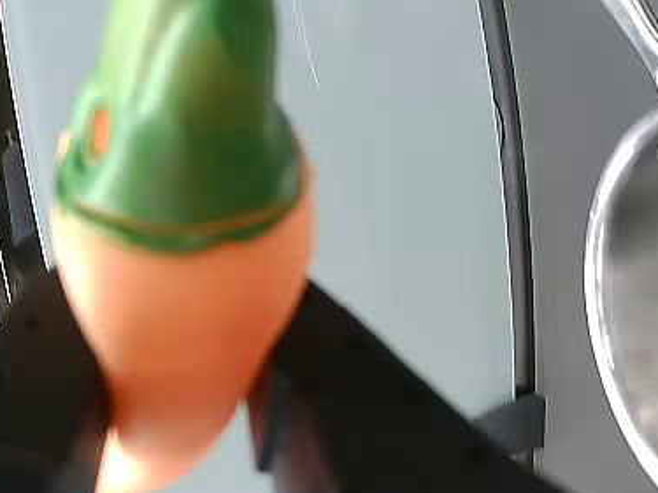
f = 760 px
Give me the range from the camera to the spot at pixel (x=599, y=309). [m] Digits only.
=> 0.400
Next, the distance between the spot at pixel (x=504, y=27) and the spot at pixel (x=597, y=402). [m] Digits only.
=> 0.302
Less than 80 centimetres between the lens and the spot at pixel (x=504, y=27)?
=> yep
